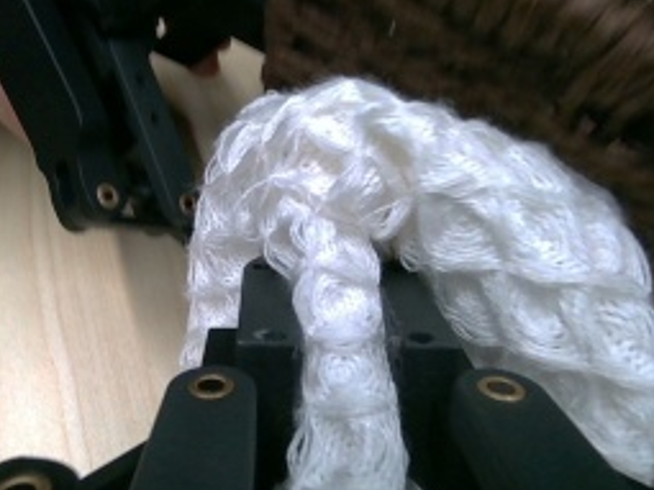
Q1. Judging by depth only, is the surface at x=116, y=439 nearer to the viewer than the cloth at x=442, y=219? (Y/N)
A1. N.

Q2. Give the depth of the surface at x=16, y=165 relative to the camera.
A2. 19.9 centimetres.

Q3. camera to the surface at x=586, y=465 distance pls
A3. 5.8 centimetres.

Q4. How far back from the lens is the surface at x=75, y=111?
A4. 12.2 centimetres.

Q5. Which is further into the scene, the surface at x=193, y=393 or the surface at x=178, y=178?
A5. The surface at x=178, y=178.

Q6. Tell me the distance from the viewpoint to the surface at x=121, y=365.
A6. 16.2 centimetres.

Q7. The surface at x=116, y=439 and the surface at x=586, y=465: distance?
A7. 12.9 centimetres.

